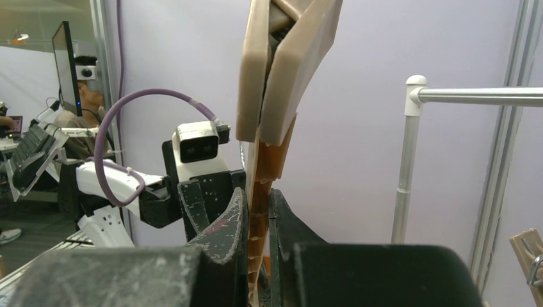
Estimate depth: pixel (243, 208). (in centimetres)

11 centimeters

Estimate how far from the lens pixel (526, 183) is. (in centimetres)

62 centimeters

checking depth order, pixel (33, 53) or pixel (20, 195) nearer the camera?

Pixel (20, 195)

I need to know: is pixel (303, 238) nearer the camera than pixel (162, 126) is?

Yes

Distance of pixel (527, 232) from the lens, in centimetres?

16 centimeters

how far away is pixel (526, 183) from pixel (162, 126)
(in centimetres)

92 centimeters

